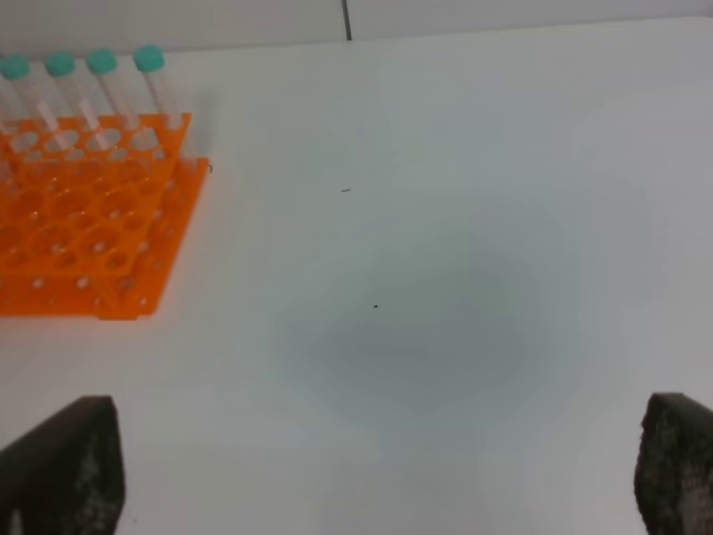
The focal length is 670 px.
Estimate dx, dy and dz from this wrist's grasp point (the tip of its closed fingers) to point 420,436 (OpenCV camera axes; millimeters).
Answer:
(35, 68, 282)

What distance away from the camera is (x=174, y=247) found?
0.521 meters

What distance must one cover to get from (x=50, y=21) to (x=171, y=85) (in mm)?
158

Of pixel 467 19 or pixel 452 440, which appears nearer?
pixel 452 440

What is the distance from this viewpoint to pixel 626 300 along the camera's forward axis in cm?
44.9

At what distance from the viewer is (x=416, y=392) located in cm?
42.1

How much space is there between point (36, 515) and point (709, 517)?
9.5cm

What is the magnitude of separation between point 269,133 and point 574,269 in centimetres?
30.1

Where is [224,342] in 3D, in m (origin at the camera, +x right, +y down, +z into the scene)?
(-0.090, 0.049, 0.465)

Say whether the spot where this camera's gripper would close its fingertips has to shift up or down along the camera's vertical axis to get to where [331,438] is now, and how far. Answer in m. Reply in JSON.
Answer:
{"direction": "down", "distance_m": 0.070}

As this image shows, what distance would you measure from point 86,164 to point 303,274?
19.5 cm

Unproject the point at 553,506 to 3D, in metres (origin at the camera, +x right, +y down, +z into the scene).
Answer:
(0.108, 0.127, 0.366)

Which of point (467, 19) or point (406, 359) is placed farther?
point (467, 19)

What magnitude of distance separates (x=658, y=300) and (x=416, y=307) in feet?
0.522

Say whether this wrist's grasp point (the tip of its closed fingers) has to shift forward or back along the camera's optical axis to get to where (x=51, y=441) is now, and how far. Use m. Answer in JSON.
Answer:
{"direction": "back", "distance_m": 0.022}

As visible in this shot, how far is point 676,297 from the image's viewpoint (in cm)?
44.7

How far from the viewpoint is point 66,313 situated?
49.5 centimetres

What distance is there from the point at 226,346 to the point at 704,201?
1.191ft

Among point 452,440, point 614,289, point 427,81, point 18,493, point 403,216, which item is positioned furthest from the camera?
point 427,81

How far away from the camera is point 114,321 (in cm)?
48.9

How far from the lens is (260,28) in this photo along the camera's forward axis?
0.705 m

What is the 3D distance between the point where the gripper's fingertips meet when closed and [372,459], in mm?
287

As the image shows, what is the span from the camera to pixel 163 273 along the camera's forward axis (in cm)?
50.2

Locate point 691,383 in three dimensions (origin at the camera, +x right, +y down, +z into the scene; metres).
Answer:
(0.201, 0.067, 0.405)

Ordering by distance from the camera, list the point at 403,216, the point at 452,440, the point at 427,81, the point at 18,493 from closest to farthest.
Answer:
1. the point at 18,493
2. the point at 452,440
3. the point at 403,216
4. the point at 427,81

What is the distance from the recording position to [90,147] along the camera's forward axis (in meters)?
0.540

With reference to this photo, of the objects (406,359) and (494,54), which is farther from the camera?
(494,54)
